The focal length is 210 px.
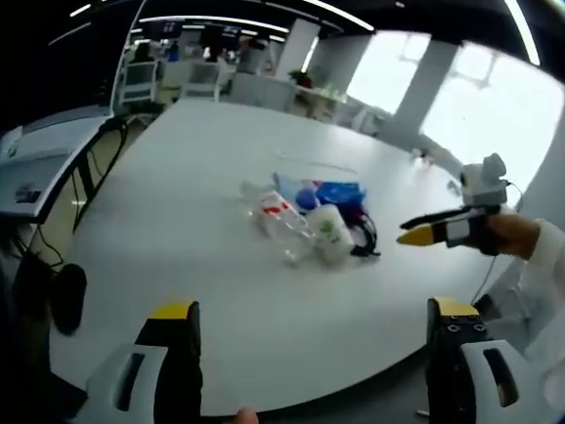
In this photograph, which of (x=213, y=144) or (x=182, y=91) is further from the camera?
(x=182, y=91)

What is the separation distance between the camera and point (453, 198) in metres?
0.934

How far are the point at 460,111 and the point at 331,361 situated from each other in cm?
302.6

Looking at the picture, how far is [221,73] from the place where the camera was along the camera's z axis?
2020 mm

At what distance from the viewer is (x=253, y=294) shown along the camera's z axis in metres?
0.267

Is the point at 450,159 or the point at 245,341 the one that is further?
the point at 450,159

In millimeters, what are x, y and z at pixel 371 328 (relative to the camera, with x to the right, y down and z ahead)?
(130, 178, 257)

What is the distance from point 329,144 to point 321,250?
2.064 ft

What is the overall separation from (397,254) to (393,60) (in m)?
4.089

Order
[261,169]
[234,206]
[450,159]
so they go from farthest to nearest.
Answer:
[450,159] > [261,169] > [234,206]

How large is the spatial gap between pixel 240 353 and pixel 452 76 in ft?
11.247

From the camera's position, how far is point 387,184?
708 mm

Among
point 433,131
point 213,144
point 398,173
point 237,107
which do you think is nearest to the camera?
point 213,144

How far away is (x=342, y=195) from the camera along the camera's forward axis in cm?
43.9

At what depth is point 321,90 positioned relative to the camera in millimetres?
3195

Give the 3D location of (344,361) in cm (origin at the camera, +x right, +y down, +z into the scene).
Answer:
(7.5, 19.7, 21.1)

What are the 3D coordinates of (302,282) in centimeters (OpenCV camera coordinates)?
(2.9, 10.7, 30.1)

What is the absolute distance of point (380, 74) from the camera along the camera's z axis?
9.962 ft

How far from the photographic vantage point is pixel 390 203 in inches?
23.07

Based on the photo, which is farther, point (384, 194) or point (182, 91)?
point (182, 91)

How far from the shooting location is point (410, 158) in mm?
1251

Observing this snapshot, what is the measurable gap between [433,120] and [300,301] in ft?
10.201

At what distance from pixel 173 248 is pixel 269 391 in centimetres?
23.6
